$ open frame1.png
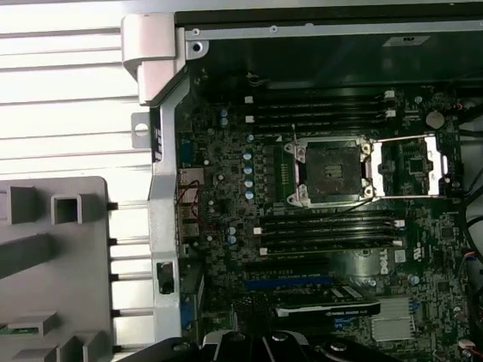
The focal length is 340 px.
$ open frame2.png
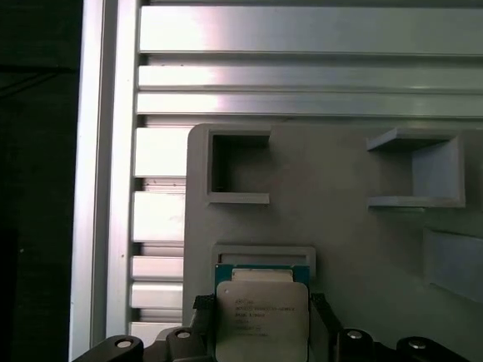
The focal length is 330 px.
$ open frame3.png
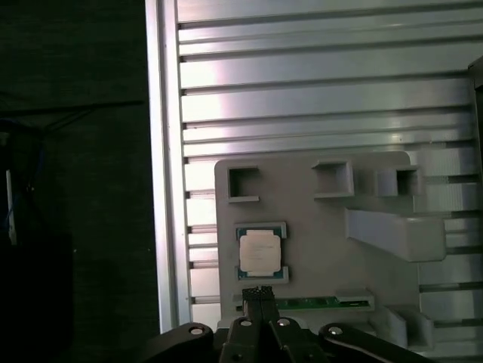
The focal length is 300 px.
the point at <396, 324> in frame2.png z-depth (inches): 7.6
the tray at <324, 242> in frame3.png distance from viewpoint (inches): 13.0
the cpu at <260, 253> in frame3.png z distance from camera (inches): 12.5
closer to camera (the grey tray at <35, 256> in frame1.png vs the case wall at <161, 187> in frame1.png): case wall
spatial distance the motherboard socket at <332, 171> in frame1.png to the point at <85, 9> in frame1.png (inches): 13.1
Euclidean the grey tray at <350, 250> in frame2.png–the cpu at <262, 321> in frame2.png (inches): 2.9
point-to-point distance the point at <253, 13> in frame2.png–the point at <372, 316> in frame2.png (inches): 7.9
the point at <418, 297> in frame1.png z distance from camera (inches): 14.6
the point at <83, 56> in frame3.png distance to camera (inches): 48.8
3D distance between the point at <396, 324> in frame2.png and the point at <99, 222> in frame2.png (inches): 7.4
